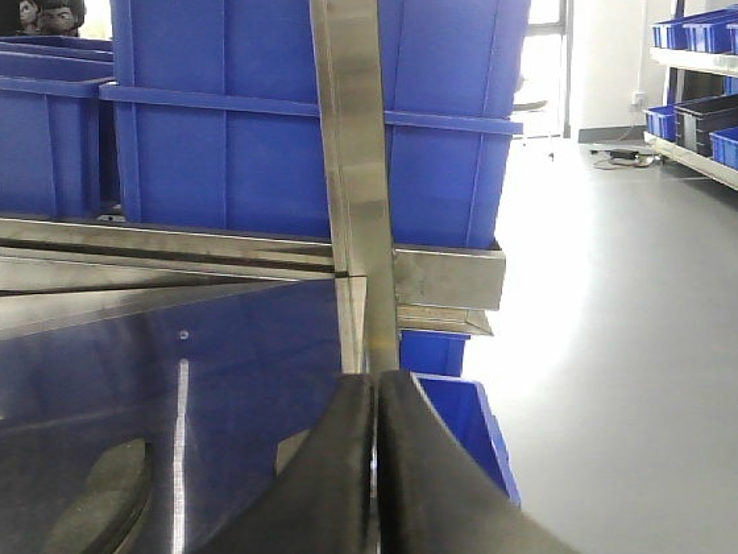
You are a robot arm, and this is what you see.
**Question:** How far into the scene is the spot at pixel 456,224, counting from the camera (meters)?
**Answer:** I'd estimate 0.781 m.

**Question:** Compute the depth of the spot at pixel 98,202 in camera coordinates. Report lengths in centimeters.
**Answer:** 80.4 cm.

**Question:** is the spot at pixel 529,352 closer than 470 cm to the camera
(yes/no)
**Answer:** Yes

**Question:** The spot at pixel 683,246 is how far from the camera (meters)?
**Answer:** 3.036 m or so.

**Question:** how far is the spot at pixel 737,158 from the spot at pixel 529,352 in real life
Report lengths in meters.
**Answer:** roughly 1.781 m

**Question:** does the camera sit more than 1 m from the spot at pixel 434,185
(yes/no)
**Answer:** No

